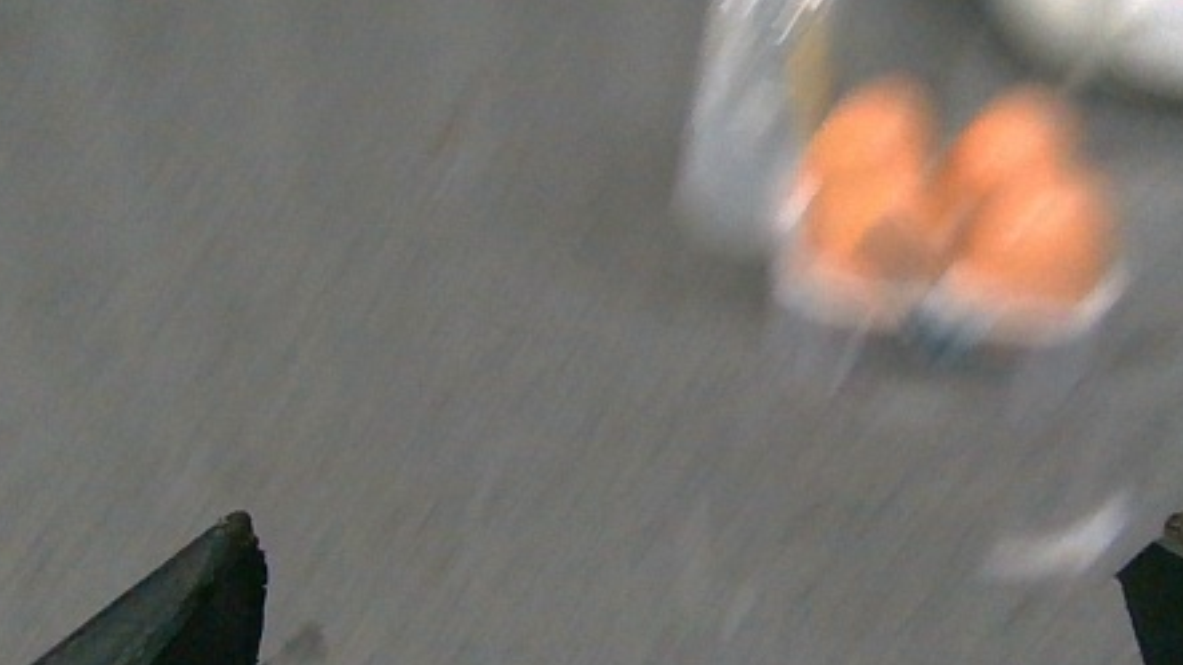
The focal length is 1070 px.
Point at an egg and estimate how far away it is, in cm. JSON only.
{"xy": [1040, 244], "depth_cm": 29.4}
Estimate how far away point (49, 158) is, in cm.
39.8
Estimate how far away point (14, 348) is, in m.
0.310
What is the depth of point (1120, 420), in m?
0.298
